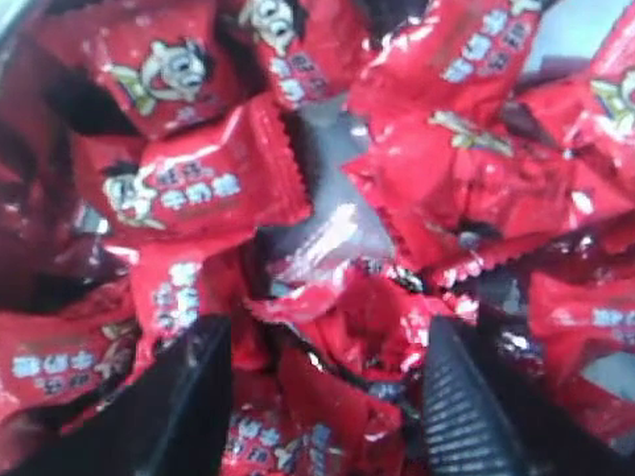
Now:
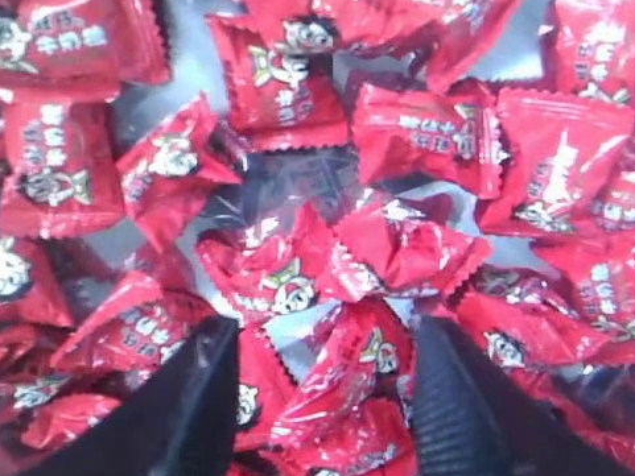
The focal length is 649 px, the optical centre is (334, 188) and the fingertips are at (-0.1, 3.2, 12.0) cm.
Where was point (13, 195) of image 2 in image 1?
[147, 361]
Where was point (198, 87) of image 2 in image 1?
[344, 221]
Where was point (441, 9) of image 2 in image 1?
out of view
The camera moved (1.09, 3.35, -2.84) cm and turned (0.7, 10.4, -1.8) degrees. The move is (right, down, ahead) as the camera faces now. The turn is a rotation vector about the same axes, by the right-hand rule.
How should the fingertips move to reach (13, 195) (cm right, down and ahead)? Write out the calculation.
Same point in image 1: (147, 361)
Lens distortion: small
With the camera's turn undone = (147, 361) rotated by (-0.7, -10.4, 1.8) degrees = (4, 374)
Shift in y = 374 − 195 = 179 px
Pixels from centre = 374 − 188 = 186 px
Depth = (focal length × move down − pixels from centre × move ahead) / shift = (649 × 3.35 − 186 × (-2.84)) / 179 = (2174.15 − (-528.24)) / 179 = 2702.39 / 179 = 15.1 cm
Right of the camera = (x − centre x) × depth / focal length = (13 − 334) × 15.1 / 649 = -7.5 cm
Down from the camera = (y − centre y) × depth / focal length = (195 − 188) × 15.1 / 649 = 0.2 cm
From the fingertips = (right, down, depth) − fingertips = (-7.5, 0.2, 15.1) − (-0.1, 3.2, 12.0) = (-7.4, -3.0, 3.1) cm
Is that point where the fingertips would close? no
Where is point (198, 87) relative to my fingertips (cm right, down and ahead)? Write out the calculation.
Same point in image 1: (344, 221)
Lens distortion: small
With the camera's turn undone = (344, 221) rotated by (-0.7, -10.4, 1.8) degrees = (224, 228)
Shift in y = 228 − 87 = 141 px
Pixels from centre = 228 − 188 = 40 px
Depth = (focal length × move down − pixels from centre × move ahead) / shift = (649 × 3.35 − 40 × (-2.84)) / 141 = (2174.15 − (-113.6)) / 141 = 2287.75 / 141 = 16.2 cm
Right of the camera = (x − centre x) × depth / focal length = (198 − 334) × 16.2 / 649 = -3.4 cm
Down from the camera = (y − centre y) × depth / focal length = (87 − 188) × 16.2 / 649 = -2.5 cm
From the fingertips = (right, down, depth) − fingertips = (-3.4, -2.5, 16.2) − (-0.1, 3.2, 12.0) = (-3.3, -5.7, 4.2) cm
Is that point where the fingertips would close? no
